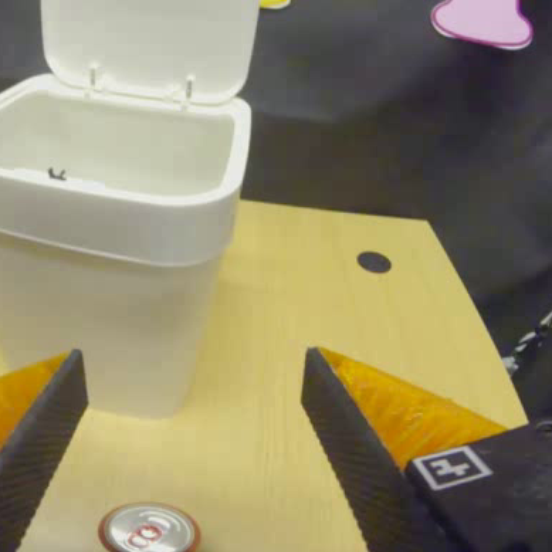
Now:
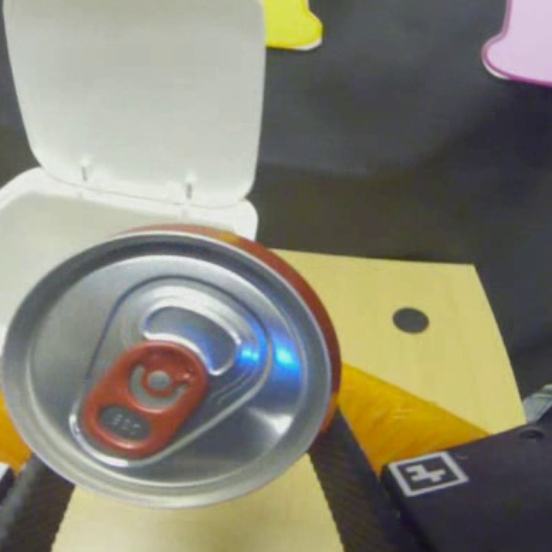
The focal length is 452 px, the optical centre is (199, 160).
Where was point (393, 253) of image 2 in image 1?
[351, 206]
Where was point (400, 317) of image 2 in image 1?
[364, 258]
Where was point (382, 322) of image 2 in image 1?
[347, 261]
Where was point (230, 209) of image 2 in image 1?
[224, 105]
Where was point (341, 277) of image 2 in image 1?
[304, 224]
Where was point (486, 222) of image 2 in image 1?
[436, 175]
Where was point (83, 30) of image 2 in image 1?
out of view
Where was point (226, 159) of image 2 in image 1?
[222, 64]
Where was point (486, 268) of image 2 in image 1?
[439, 224]
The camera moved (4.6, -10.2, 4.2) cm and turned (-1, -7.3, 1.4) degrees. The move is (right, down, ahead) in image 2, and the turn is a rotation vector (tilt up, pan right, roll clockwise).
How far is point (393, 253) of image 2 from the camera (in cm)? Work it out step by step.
Same point in image 1: (351, 206)
Lens distortion: too large to triangulate
Depth by eye ≈ 67.2 cm
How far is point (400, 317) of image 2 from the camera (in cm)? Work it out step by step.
Same point in image 1: (364, 258)
Lens distortion: too large to triangulate
Depth by eye ≈ 56.1 cm
